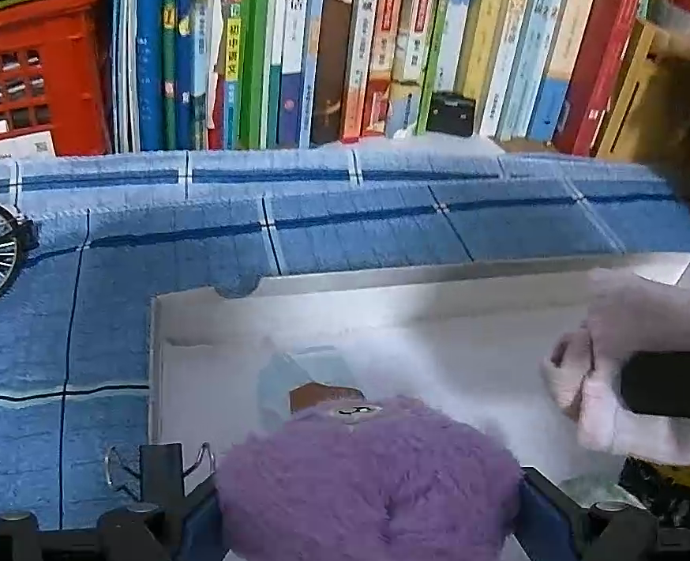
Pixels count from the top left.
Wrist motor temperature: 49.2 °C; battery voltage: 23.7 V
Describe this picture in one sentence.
A fluffy purple item is in front of the camera over an open white box on a blue checked cloth, with a pale pink cloth item to the right and a row of books behind.

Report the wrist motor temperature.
49.2 °C

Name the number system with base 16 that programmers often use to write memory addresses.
Hexadecimal

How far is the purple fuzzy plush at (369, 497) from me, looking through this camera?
4.7 inches

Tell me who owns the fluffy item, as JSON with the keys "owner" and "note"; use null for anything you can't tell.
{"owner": null, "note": "The photo doesn't show who owns it."}

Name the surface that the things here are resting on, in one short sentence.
They are on a surface covered with a blue checked cloth.

